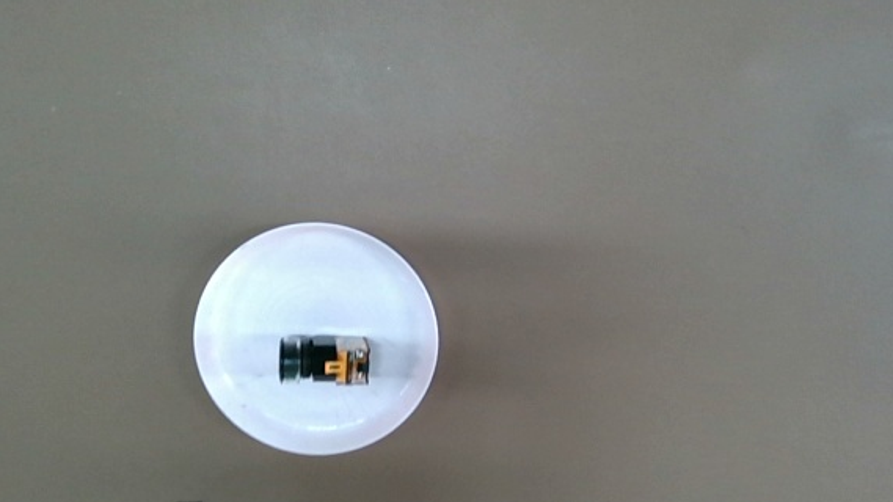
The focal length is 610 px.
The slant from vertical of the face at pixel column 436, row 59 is 90°.
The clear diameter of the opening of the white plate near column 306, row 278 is 6.9 in.
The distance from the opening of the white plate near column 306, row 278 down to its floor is 0.6 in.
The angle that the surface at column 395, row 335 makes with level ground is 3°.
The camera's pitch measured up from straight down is 10°.
